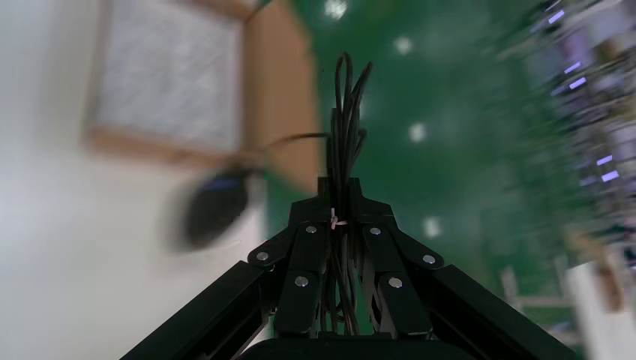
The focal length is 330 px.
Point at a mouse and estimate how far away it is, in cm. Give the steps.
Location: (217, 204)
Edges: (185, 234), (250, 169)
Apparent size = sqrt((250 - 185)^2 + (234 - 169)^2) = 92 px
Physical size: about 11.7 cm
Distance = focal length * physical size / apparent size = 330 * 11.7 / 92 = 42.0 cm
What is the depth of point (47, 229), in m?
0.303
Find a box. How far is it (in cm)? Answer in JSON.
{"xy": [195, 100], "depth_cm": 41.4}
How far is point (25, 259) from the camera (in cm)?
28.9
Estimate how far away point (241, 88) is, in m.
0.458
